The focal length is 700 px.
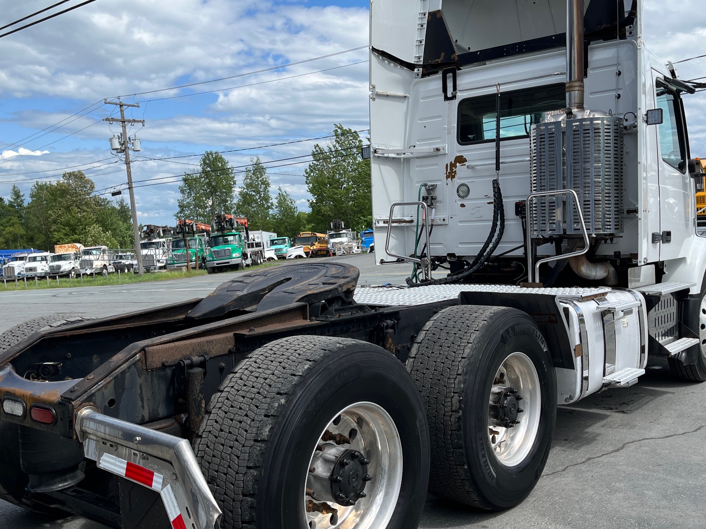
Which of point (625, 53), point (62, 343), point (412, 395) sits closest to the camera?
point (412, 395)

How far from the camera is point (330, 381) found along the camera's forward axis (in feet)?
8.59

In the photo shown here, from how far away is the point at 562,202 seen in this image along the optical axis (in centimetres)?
534

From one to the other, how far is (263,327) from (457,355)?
970 mm

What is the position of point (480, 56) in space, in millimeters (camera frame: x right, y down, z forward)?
(1158, -1901, 6351)

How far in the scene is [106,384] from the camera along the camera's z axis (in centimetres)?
265

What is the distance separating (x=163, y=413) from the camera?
9.72ft

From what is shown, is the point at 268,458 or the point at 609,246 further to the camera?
the point at 609,246

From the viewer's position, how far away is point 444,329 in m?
3.68

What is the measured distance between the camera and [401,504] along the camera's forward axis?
2.94 meters

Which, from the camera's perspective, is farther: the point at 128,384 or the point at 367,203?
the point at 367,203

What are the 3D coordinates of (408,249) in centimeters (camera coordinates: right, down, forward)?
(53, -15, 675)

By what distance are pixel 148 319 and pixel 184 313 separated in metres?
0.26

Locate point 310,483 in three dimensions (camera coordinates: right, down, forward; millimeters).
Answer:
(-170, 869, 2796)

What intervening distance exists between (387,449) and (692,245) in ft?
15.6

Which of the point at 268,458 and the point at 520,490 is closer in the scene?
the point at 268,458

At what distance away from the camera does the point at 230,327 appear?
3.20 metres

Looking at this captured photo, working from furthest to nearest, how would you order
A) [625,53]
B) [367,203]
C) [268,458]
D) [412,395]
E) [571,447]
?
[367,203] → [625,53] → [571,447] → [412,395] → [268,458]

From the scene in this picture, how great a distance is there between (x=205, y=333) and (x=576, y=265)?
350cm

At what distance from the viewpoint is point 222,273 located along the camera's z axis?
4382cm

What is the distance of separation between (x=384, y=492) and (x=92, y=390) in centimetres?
126

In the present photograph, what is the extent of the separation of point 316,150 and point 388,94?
5978 centimetres

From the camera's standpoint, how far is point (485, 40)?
6.85 metres
